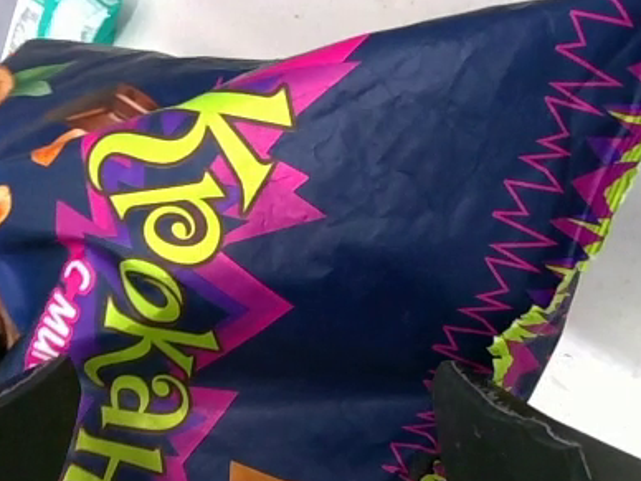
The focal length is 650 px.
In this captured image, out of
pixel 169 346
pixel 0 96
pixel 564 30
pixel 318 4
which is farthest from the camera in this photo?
pixel 318 4

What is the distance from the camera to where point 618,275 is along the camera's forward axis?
0.305 metres

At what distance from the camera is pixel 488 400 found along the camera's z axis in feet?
0.389

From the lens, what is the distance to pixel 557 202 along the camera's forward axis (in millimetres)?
137

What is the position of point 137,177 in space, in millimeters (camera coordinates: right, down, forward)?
(-42, -14, 148)

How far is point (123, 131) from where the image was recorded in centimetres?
15.0

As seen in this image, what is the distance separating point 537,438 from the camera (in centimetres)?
9.7

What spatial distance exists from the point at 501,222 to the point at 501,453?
0.165 ft

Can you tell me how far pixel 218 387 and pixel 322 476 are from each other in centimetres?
3.3

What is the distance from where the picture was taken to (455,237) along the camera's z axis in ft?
0.457

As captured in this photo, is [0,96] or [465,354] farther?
[0,96]

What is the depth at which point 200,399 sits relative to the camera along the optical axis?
155 mm

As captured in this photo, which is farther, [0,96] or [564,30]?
[0,96]

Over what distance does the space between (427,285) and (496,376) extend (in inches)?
1.01

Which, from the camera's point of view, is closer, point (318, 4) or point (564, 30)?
point (564, 30)

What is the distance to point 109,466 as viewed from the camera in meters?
0.161

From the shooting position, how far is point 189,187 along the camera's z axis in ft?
0.478

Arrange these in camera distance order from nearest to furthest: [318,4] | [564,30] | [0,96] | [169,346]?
[564,30], [169,346], [0,96], [318,4]

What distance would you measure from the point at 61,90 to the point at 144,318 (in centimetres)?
6.6

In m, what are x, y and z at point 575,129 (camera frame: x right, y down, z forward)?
(0.051, -0.022, 0.134)

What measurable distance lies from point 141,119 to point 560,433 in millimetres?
110

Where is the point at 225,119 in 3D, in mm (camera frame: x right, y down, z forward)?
(-21, -26, 144)
